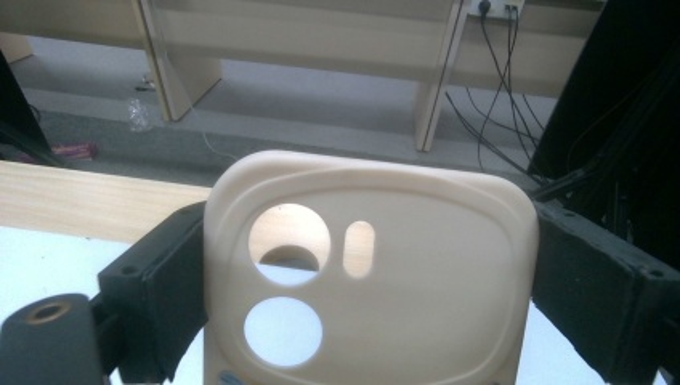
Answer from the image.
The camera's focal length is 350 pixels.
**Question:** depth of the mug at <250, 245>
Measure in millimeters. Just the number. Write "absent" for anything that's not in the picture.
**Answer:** absent

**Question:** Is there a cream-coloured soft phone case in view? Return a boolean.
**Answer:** True

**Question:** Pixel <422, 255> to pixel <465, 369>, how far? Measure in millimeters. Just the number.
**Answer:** 32

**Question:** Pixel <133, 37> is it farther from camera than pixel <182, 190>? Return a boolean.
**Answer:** True

